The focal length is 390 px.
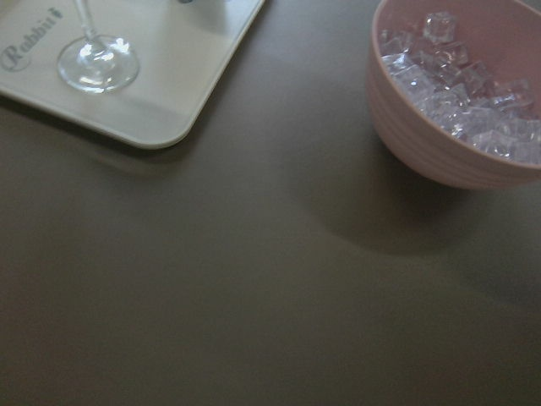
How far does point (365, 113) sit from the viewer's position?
389 millimetres

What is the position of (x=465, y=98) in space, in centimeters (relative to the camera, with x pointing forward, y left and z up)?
(34.8, -17.2, 9.5)

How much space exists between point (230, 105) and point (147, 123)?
87 mm

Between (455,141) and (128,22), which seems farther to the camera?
(128,22)

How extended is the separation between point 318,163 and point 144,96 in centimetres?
16.4

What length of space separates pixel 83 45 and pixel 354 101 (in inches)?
10.22

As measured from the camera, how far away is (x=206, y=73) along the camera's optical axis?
367mm

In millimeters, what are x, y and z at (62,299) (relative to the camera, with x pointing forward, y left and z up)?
(266, 142, -64)

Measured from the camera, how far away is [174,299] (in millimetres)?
277

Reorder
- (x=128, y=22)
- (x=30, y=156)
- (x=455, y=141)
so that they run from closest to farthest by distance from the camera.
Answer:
(x=455, y=141)
(x=30, y=156)
(x=128, y=22)

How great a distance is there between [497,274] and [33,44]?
0.447 m

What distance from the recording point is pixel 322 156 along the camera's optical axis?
358 millimetres

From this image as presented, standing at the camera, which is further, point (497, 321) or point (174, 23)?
point (174, 23)

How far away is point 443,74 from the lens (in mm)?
354

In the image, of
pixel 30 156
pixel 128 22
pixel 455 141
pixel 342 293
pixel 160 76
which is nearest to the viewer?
pixel 455 141

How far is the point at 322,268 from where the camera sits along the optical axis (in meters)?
0.306

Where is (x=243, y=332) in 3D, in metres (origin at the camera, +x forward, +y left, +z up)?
(0.269, 0.019, -0.087)

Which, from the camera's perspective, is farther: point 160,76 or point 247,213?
point 160,76

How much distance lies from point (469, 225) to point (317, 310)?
16.4 cm

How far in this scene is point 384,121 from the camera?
28.8cm

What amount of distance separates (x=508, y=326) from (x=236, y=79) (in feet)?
1.051

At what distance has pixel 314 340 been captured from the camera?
0.272 m

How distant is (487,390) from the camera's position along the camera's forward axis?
0.263 m
